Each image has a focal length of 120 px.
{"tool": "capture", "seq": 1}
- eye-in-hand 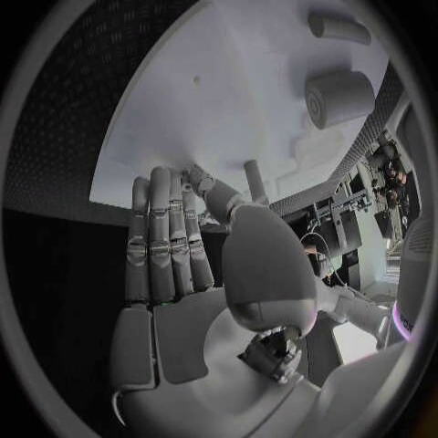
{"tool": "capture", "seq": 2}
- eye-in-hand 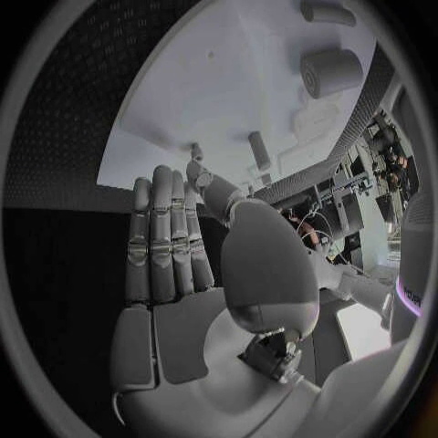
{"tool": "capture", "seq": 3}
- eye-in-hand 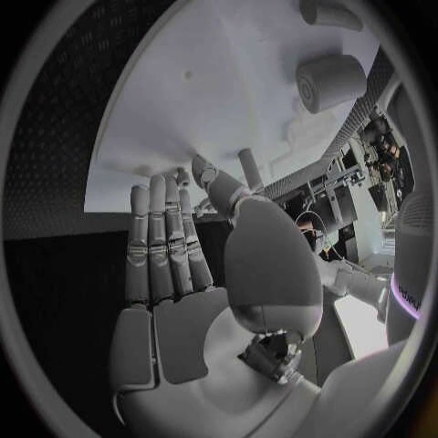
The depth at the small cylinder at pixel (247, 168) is 124 millimetres.
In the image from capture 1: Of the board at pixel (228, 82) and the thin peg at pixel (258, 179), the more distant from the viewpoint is the thin peg.
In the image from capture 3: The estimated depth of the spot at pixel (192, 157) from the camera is 115 millimetres.
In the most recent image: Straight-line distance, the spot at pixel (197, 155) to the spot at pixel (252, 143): 70 millimetres.
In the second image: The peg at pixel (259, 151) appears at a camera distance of 127 millimetres.
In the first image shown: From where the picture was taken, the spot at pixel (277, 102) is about 74 millimetres away.
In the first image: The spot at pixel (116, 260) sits 230 millimetres from the camera.
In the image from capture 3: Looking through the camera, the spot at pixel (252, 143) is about 134 millimetres away.
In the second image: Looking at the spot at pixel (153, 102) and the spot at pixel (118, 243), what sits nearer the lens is the spot at pixel (153, 102).
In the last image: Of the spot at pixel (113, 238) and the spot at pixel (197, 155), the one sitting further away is the spot at pixel (113, 238).
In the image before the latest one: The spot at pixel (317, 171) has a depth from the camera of 369 millimetres.
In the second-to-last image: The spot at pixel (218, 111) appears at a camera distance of 99 millimetres.
